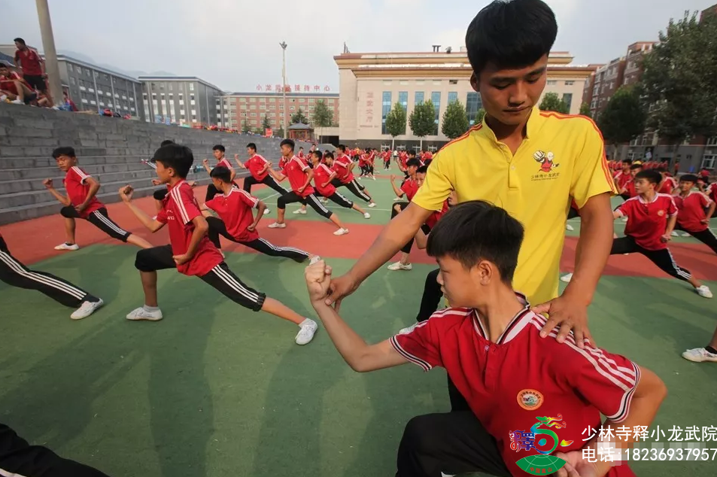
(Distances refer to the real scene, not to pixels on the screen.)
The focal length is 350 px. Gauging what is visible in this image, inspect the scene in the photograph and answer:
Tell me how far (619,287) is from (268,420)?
5.05 m

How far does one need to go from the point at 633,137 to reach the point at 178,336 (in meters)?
47.7

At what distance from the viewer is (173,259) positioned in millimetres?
3469

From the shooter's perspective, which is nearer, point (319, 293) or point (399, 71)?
point (319, 293)

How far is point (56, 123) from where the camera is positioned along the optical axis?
9671mm

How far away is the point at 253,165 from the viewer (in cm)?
913

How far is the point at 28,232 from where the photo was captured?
6.81 metres

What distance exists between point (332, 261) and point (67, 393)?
12.6 ft

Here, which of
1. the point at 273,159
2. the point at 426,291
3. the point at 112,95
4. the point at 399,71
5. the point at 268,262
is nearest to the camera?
the point at 426,291

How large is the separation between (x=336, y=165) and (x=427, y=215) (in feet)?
27.7

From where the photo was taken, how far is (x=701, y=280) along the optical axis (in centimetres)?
548

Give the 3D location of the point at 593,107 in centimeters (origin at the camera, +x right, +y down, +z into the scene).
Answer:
(4017, -2251, 6100)

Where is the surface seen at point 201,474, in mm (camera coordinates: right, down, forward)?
(-903, 1352, 2027)

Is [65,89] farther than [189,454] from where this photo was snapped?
Yes

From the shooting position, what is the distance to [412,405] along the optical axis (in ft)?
8.60

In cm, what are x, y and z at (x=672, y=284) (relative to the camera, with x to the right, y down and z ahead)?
(458, 66, 524)

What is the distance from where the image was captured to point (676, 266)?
4.65 meters

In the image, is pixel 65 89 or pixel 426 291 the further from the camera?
pixel 65 89

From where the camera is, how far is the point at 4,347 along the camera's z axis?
3.12 meters

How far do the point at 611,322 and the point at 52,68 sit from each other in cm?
1608

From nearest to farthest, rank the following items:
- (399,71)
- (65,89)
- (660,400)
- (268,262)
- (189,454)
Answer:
(660,400) → (189,454) → (268,262) → (65,89) → (399,71)

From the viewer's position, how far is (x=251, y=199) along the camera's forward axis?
16.7 ft

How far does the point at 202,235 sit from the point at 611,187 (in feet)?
9.79
